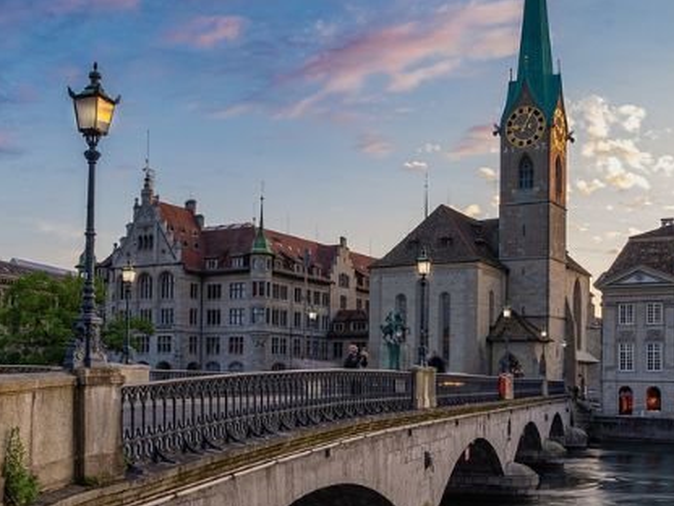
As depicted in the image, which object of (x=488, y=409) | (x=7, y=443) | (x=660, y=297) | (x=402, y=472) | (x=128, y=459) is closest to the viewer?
(x=7, y=443)

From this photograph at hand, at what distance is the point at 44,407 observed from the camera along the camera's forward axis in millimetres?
8879

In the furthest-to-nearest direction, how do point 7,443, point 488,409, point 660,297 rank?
point 660,297 > point 488,409 > point 7,443

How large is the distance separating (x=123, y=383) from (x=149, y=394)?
3.04 feet

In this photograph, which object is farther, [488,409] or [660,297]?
[660,297]

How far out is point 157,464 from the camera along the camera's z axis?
451 inches

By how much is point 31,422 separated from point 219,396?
5.61 metres

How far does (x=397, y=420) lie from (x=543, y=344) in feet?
180

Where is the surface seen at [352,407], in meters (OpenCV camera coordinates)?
(0.33, 3.30, 20.67)

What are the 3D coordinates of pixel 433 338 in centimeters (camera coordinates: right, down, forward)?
(761, 674, 7694)

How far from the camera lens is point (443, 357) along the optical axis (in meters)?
76.4

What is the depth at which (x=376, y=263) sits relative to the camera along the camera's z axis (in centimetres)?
7872

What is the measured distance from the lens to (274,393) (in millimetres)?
16364

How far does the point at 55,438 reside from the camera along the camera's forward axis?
9158 mm

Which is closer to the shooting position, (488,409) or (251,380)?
(251,380)

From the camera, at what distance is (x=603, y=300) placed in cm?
7462

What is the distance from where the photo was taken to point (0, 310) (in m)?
52.9

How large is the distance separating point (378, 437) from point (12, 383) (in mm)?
14298

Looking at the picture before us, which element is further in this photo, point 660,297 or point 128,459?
point 660,297

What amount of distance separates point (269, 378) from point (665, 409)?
6166 centimetres

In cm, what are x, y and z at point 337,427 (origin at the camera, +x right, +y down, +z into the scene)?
(1, 328, 1823)

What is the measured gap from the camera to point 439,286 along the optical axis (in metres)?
77.3

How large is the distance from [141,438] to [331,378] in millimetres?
8611
